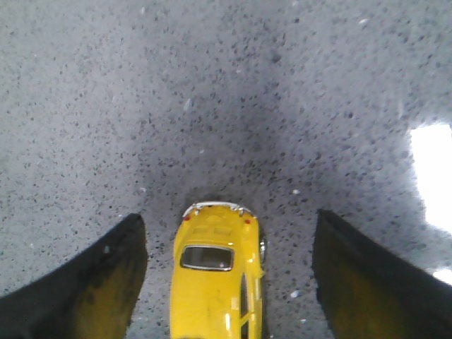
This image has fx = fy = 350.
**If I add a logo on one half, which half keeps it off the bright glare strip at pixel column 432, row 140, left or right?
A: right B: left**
B

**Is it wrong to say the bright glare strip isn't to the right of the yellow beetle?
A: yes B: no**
A

